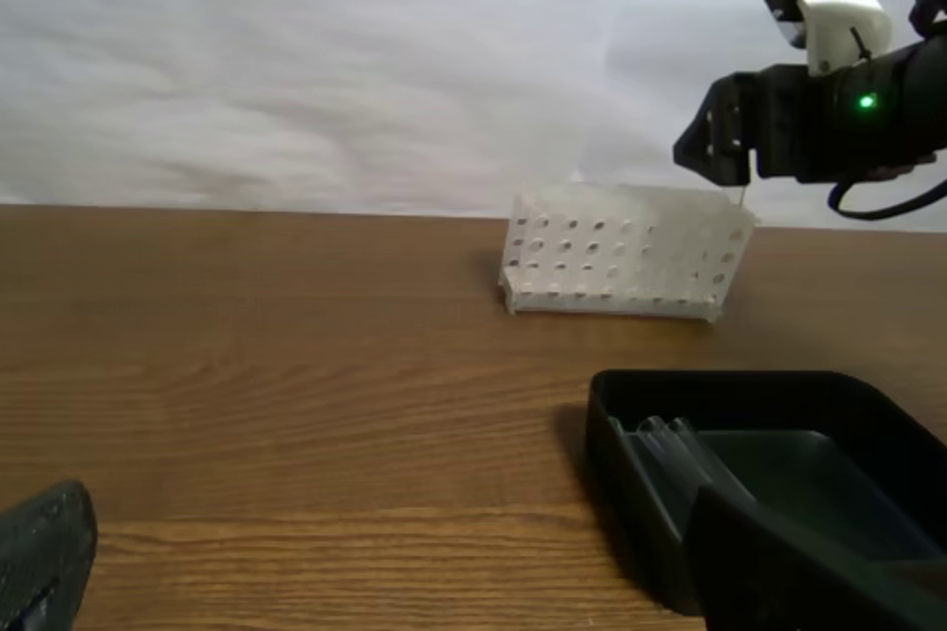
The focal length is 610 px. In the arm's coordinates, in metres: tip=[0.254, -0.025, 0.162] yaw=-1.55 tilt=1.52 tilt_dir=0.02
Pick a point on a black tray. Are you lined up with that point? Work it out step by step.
Black tray: pixel (833, 459)
Spot straight below the gripper: below the image
Error right in the image ≈ 0.280 m
Error up in the image ≈ 0.213 m
Image right, in the arm's axes = (cos(yaw), sin(yaw)) = (cos(-1.55), sin(-1.55)) = (0.021, -1.000)
Image up, in the arm's axes = (-sin(yaw), cos(yaw)) = (1.000, 0.021)
Move = error right × image right + error up × image up = 0.280 × (0.021, -1.000) + 0.213 × (1.000, 0.021) = (0.219, -0.276) m
Target = tip + move = (0.254, -0.025) + (0.219, -0.276) = (0.473, -0.301) m
Distance to move = √(0.219² + (-0.276)²) = 0.352 m
Lined up (within 0.02 m)? 0.352 ≥ 0.02, so no
